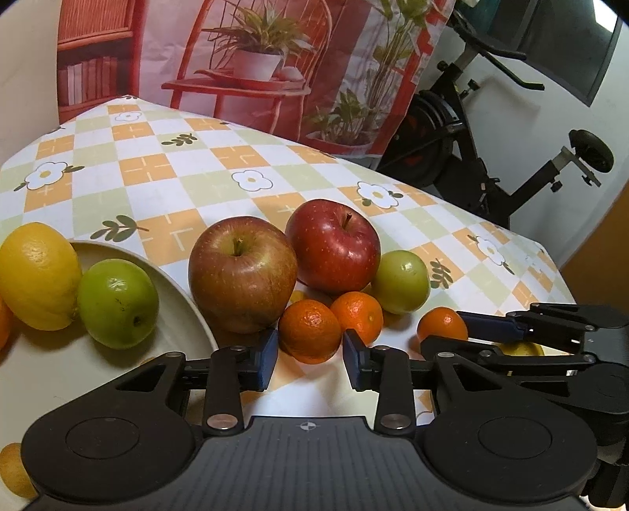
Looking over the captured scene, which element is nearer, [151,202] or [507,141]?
[151,202]

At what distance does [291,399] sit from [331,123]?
1.060 meters

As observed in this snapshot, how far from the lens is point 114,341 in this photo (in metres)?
0.127

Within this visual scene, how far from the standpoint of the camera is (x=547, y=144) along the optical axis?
3.128 feet

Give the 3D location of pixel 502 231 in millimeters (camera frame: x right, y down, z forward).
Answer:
(362, -65, 462)

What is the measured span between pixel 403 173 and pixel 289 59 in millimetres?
849

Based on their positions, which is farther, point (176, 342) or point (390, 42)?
point (390, 42)

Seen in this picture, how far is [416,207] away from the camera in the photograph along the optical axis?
1.266 ft

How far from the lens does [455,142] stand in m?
1.139

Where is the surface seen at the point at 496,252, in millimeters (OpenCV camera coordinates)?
(284, -21, 381)

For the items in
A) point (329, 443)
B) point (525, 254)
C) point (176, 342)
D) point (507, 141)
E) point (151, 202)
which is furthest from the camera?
point (507, 141)

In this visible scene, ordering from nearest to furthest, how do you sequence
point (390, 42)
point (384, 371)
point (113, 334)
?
point (384, 371)
point (113, 334)
point (390, 42)

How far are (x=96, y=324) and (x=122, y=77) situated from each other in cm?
70.8

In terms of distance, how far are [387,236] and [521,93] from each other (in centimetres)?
141.9

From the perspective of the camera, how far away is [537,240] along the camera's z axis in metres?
1.147

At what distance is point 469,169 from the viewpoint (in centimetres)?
106.7

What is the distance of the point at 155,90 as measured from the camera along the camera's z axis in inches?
23.12

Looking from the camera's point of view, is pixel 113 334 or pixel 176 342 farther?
pixel 176 342

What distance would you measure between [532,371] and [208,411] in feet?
0.497

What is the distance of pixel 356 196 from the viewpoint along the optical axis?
0.353 m

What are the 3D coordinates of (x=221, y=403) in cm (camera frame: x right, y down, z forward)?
(-2.4, 3.8, 7.2)

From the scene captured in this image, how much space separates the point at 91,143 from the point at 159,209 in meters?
0.188

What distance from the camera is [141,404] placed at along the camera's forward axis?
64mm
